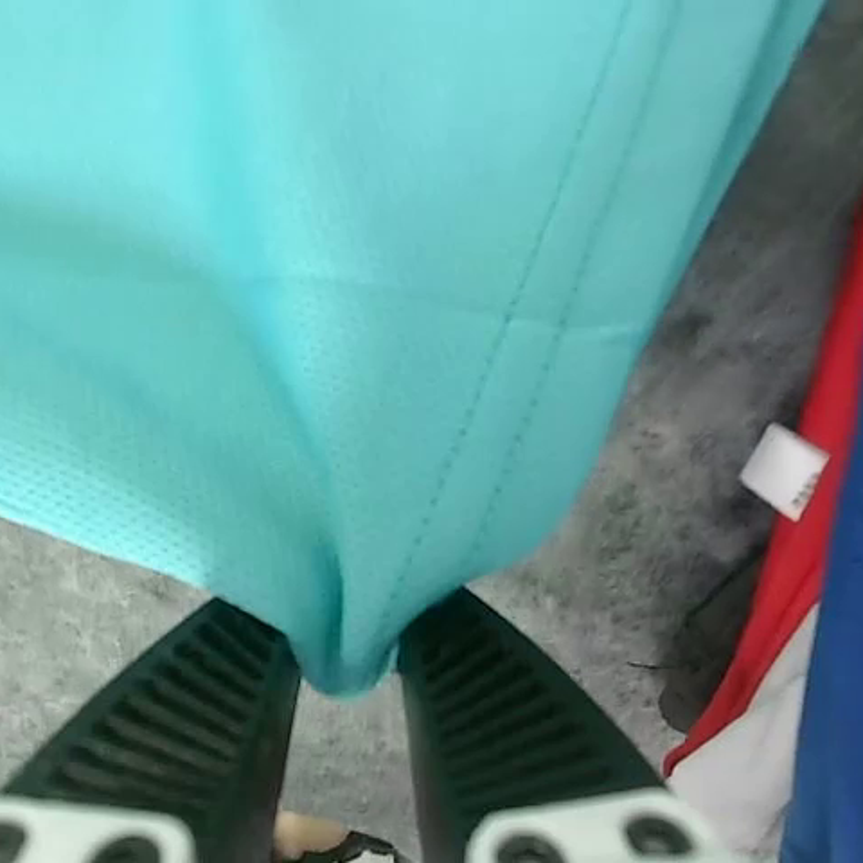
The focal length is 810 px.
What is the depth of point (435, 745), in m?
0.094
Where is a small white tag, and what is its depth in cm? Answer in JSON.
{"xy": [782, 471], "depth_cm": 16.0}
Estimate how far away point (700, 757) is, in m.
0.167
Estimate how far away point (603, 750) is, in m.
0.089
